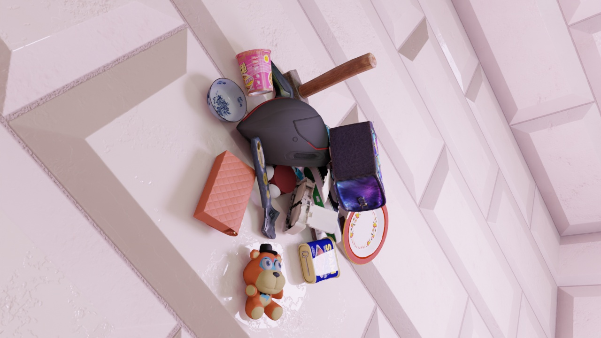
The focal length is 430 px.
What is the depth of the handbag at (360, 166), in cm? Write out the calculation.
Endpoints: (349, 124), (362, 211)
Real size ≈ 24.1 cm
Apparent size = √((362 − 349)² + (211 − 124)²) = 88 px
Depth = focal length × real size ÷ apparent size = 430 × 24.1 ÷ 88 = 117.8 cm
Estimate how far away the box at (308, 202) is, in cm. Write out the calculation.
Endpoints: (320, 176), (319, 230)
Real size ≈ 14.1 cm
Apparent size = √((320 − 319)² + (230 − 176)²) = 54 px
Depth = focal length × real size ÷ apparent size = 430 × 14.1 ÷ 54 = 112.3 cm
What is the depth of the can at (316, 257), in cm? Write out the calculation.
Endpoints: (315, 240), (323, 280)
Real size ≈ 11.2 cm
Apparent size = √((323 − 315)² + (280 − 240)²) = 41 px
Depth = focal length × real size ÷ apparent size = 430 × 11.2 ÷ 41 = 117.5 cm
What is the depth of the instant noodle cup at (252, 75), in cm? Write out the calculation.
Endpoints: (255, 49), (255, 95)
Real size ≈ 12.6 cm
Apparent size = 95 − 49 = 46 px
Depth = focal length × real size ÷ apparent size = 430 × 12.6 ÷ 46 = 117.8 cm
